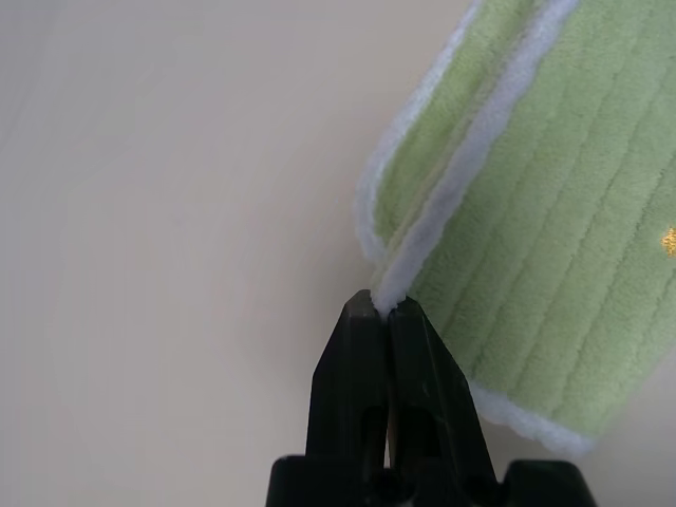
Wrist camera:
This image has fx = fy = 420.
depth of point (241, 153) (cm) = 23.5
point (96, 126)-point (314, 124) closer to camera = point (314, 124)
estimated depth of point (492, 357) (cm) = 14.2
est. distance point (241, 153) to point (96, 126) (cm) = 13.1
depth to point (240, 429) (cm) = 22.5
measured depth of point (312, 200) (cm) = 21.4
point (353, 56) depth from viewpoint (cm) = 20.9
